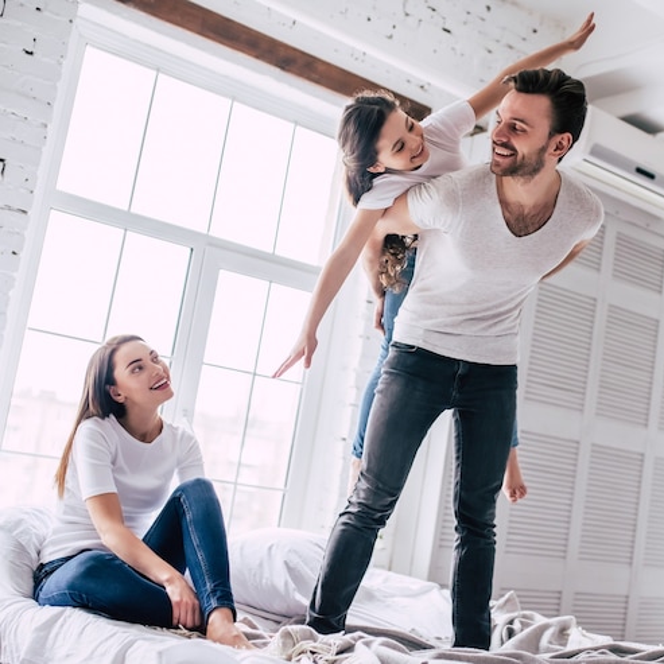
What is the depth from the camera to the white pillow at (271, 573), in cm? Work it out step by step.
Edge pixels: (229, 553), (324, 553)
Real size across the line of sight ≈ 29.8 cm
Size in the image = 324 - 229 = 95 px
Focal length ≈ 860 px
Distance = focal length × real size / size in the image = 860 × 29.8 / 95 = 269.8 cm
